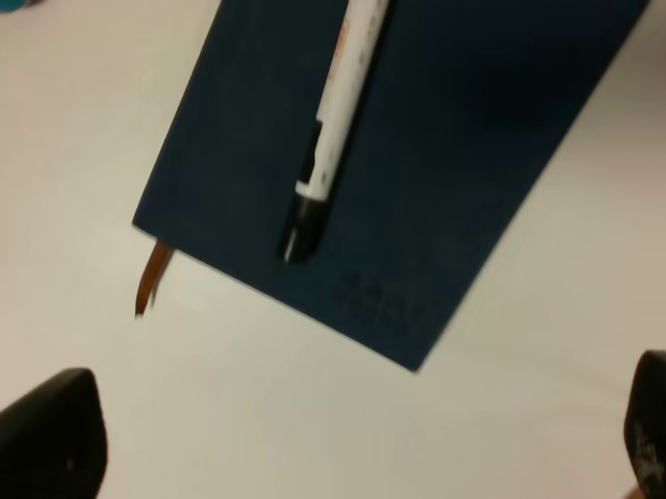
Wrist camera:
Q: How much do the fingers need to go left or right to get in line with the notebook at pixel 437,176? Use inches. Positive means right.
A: 1.6
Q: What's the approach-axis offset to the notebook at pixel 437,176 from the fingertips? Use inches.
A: 6.6
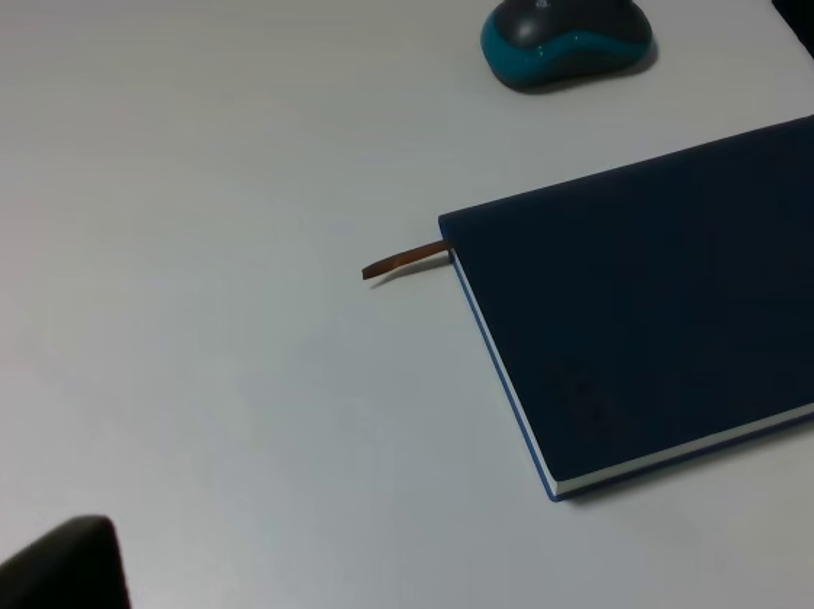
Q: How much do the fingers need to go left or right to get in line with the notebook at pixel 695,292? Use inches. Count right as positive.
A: 4.3
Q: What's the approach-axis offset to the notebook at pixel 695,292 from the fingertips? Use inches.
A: 11.1
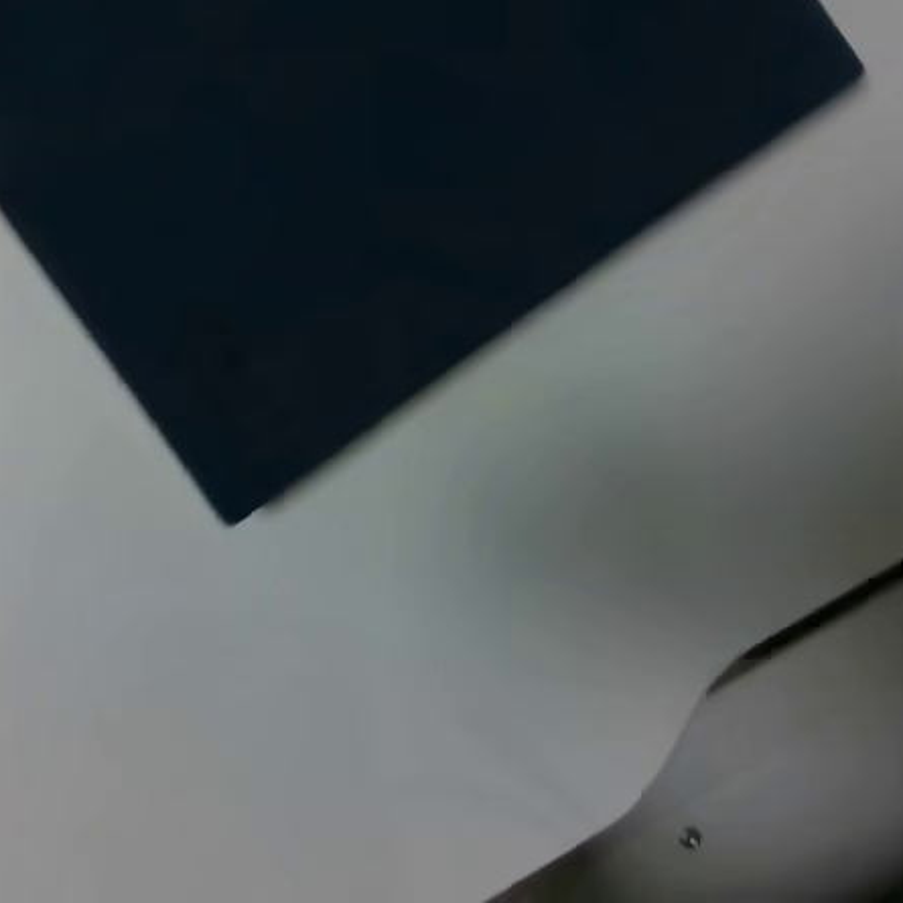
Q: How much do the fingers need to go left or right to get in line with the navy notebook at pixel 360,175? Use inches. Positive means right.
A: -0.4
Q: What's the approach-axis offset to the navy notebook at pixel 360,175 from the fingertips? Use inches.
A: 9.1
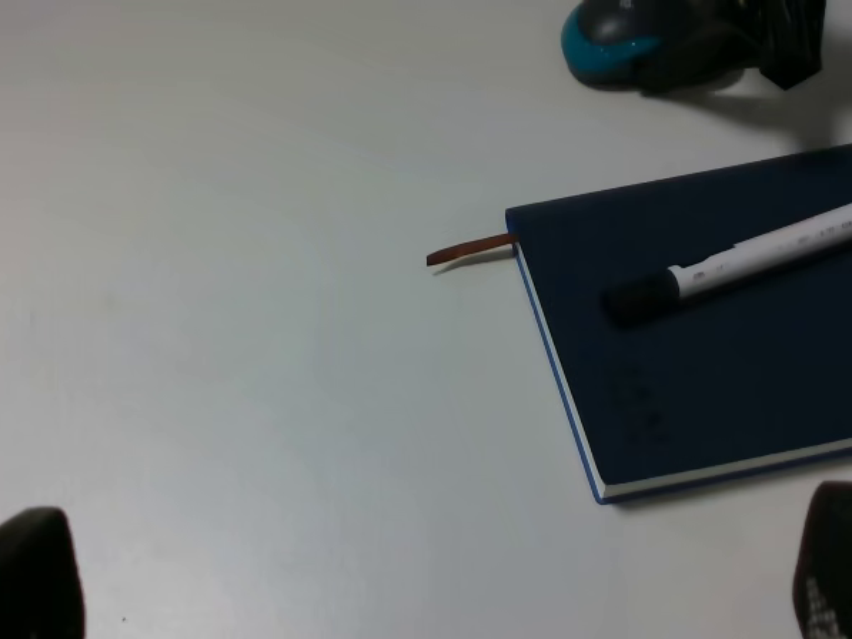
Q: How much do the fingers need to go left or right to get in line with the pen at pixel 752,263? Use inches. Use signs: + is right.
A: 6.1
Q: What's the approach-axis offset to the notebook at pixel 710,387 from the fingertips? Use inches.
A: 9.1
